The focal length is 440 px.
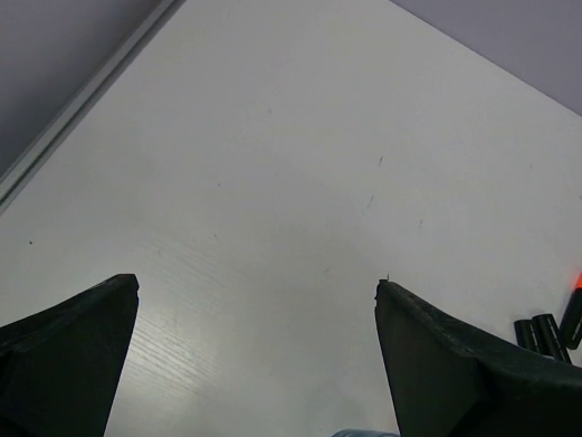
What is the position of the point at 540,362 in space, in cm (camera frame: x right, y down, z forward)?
(4.5, 2.6, 8.0)

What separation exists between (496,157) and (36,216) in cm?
53.7

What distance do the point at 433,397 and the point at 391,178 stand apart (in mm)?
438

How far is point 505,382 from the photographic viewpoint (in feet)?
0.215

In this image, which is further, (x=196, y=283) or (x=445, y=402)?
(x=196, y=283)

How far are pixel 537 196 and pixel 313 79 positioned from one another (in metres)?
0.324

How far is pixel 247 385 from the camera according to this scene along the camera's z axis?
377 mm

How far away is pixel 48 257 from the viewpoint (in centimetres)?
36.8

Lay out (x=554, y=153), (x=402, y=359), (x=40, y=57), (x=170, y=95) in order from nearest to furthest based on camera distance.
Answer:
(x=402, y=359) < (x=40, y=57) < (x=170, y=95) < (x=554, y=153)

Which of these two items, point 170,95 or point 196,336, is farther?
point 170,95

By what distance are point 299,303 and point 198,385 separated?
0.395ft

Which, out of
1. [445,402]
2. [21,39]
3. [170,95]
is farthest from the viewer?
[170,95]

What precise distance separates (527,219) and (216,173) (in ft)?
1.273

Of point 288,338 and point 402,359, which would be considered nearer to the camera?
point 402,359

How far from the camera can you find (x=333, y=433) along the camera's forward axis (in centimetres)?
38.3

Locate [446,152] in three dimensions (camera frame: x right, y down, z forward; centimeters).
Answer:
(19.2, -8.1, 55.7)

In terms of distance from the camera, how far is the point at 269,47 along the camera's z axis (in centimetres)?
53.7

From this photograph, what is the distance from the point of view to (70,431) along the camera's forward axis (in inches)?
3.90

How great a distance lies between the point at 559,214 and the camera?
22.63 inches

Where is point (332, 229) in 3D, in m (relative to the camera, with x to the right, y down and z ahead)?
(0.043, 0.012, 0.464)

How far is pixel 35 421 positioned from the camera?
0.084 metres

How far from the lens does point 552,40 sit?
605 mm

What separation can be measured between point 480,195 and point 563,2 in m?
0.260
